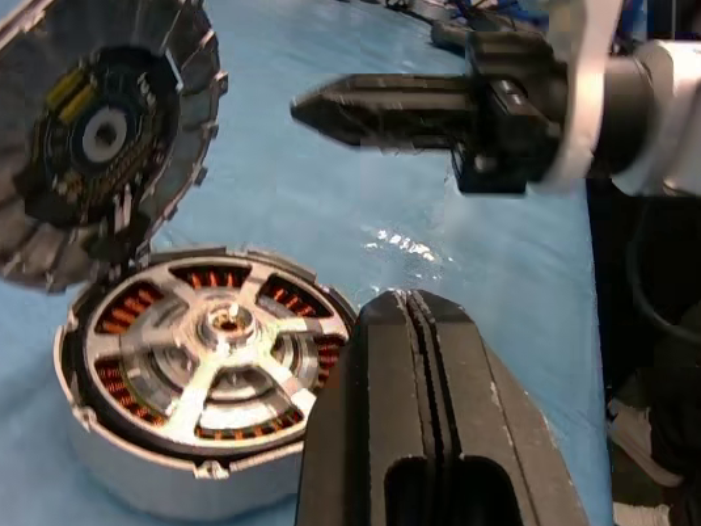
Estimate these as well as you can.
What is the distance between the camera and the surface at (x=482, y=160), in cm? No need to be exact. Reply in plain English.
Seen from the camera, the surface at (x=482, y=160) lies at a depth of 20 centimetres.
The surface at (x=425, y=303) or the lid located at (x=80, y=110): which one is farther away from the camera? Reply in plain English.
In this photo, of the surface at (x=425, y=303) and the lid located at (x=80, y=110), the more distant one is the lid located at (x=80, y=110).
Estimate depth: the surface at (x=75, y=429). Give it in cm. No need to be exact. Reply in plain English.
The surface at (x=75, y=429) is at a depth of 13 centimetres.
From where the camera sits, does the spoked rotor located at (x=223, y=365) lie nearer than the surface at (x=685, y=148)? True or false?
True.
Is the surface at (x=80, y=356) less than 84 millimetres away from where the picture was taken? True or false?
False.
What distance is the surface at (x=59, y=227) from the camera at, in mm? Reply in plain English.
The surface at (x=59, y=227) appears at a camera distance of 146 millimetres.
